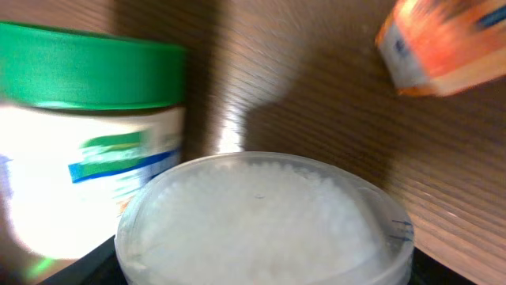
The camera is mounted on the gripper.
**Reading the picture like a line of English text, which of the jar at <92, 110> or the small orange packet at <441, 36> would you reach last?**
The small orange packet.

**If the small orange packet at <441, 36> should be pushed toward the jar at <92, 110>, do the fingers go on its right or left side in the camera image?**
Right.

